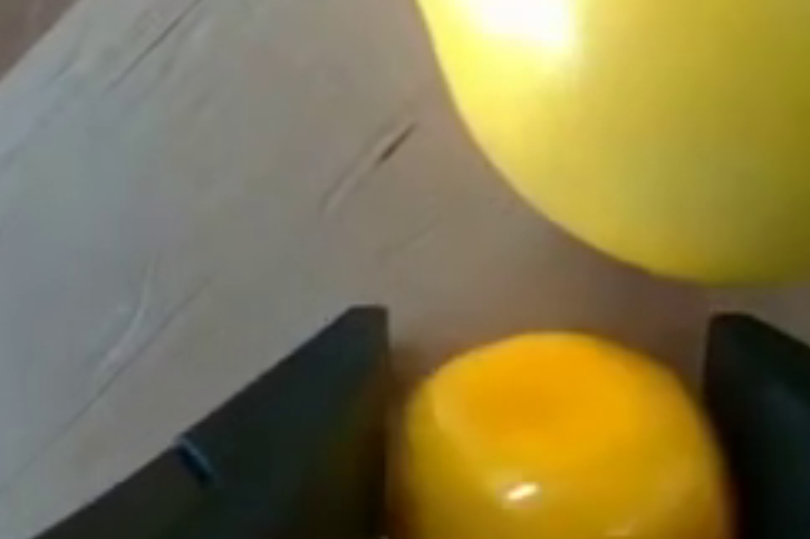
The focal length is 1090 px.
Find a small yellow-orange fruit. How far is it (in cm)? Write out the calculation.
Location: (563, 500)
Opposite edges: (389, 515), (734, 515)
Span in pixels = 734 - 389 = 345 px
Actual span ≈ 2.8 cm
Depth = focal length × actual span / span in pixels = 1090 × 2.8 / 345 = 8.8 cm
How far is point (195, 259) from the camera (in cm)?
10.7
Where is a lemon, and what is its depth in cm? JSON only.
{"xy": [731, 8], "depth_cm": 7.7}
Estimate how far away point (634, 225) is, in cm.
8.6
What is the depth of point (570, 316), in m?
0.111
